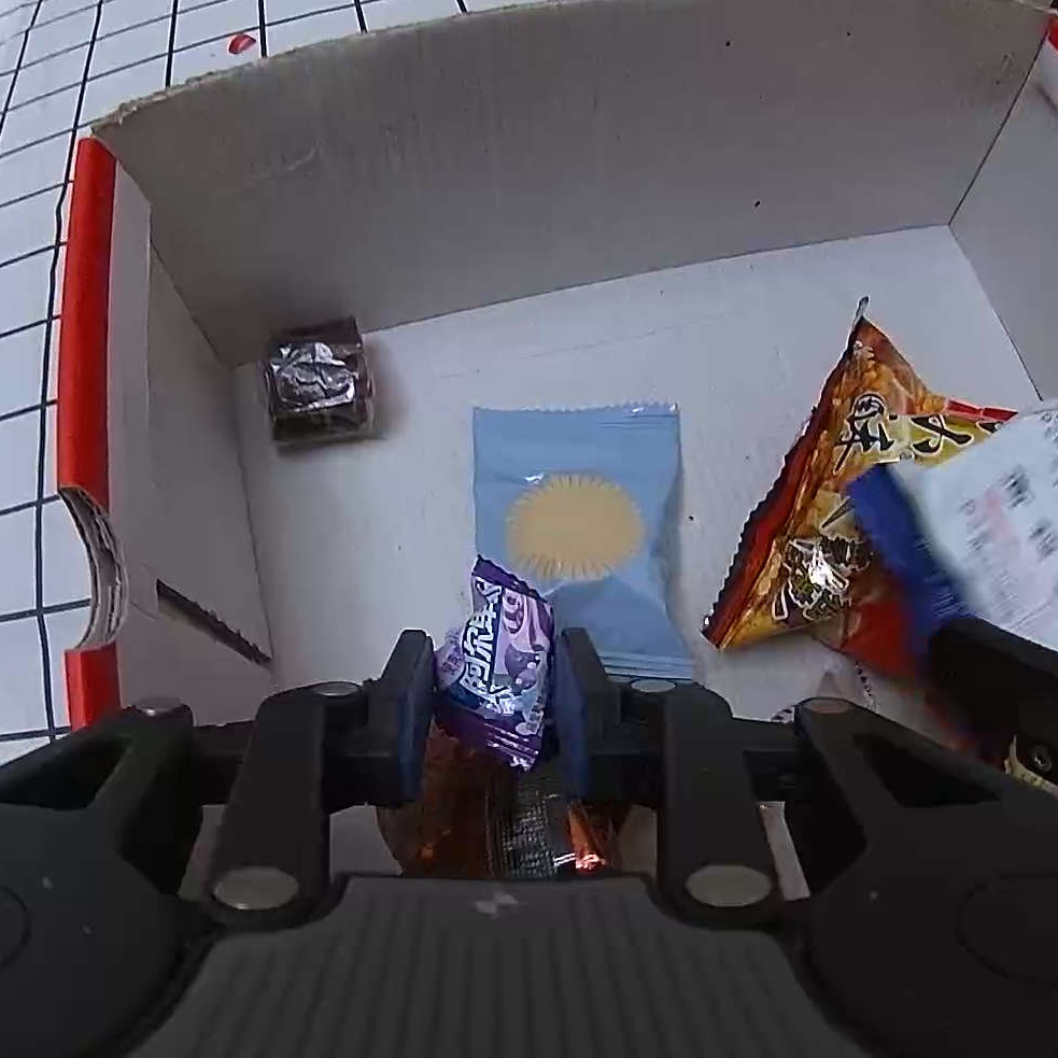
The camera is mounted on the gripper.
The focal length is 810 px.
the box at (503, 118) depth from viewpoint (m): 0.19
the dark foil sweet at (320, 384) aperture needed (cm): 3
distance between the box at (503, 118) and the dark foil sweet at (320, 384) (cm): 9
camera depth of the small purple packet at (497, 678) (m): 0.14
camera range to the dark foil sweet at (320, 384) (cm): 22
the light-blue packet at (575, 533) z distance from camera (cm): 21
